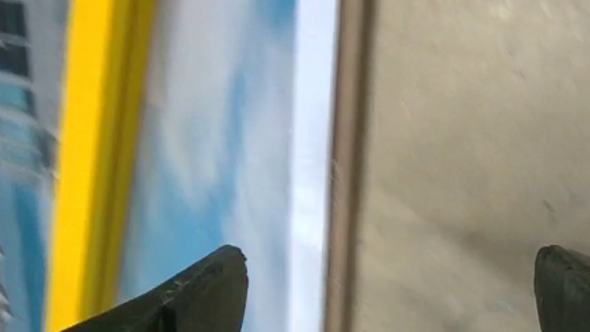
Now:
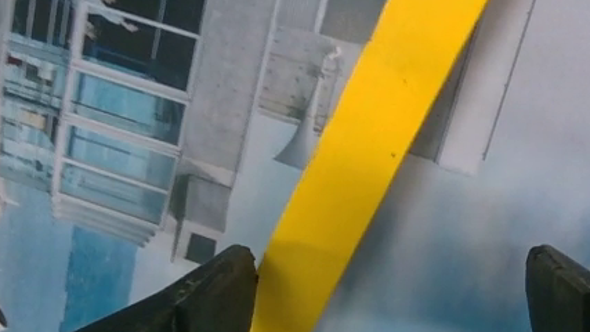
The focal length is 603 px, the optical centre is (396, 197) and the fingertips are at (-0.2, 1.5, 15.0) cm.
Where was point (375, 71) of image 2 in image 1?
[80, 39]
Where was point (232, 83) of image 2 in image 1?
[47, 69]
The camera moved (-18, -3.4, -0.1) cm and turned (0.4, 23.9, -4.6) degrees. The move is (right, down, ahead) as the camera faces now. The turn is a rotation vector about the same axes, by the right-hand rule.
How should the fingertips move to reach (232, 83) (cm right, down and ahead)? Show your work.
Match in image 1: (47, 69)
Lens distortion: small
Corrected for the turn = (47, 69) rotated by (-0.4, -23.9, 4.6) degrees = (-410, -38)
Disparity in x = -410 - 232 = -642 px
Pixels from centre = -410 - 396 = -806 px
Depth = (focal length * move right - pixels from centre * move ahead) / disparity = (603 * (-18) - (-806) * (-0.1)) / (-642) = (-10854 - 80.6) / (-642) = -10934.6 / (-642) = 17.0 cm
Right of the camera = (x - centre x) * depth / focal length = (232 - 396) * 17.0 / 603 = -4.6 cm
Down from the camera = (y - centre y) * depth / focal length = (83 - 197) * 17.0 / 603 = -3.2 cm
From the fingertips = (right, down, depth) - fingertips = (-4.6, -3.2, 17.0) - (-0.2, 1.5, 15.0) = (-4.4, -4.7, 2.0) cm
Between the fingers? no
